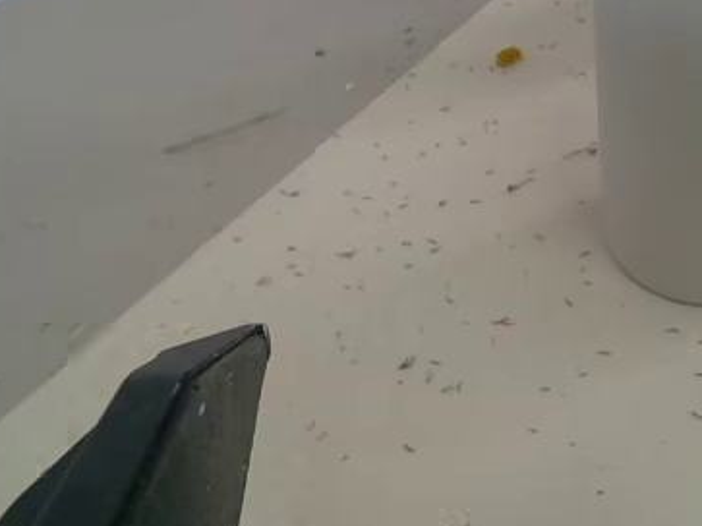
<question>Please compare the spot at (467, 16) and the spot at (175, 236) and say which is nearer to the camera.</question>
<answer>the spot at (175, 236)</answer>
<question>Which is at less depth: the spot at (403, 385) or the spot at (407, 258)?</question>
<answer>the spot at (403, 385)</answer>
<question>Tell me the distance from the camera to the spot at (687, 283). (Unit: m)</question>
<answer>0.238 m</answer>
<question>Can you tell if the spot at (573, 366) is closer to the camera than the spot at (507, 68)?</question>
<answer>yes</answer>
<question>Could you work out the distance between the spot at (467, 16) and the spot at (687, 283)? (Unit: m)</question>
<answer>0.245 m</answer>
<question>From the spot at (407, 258), how far is the spot at (507, 68)? (Unit: m)</question>
<answer>0.136 m</answer>
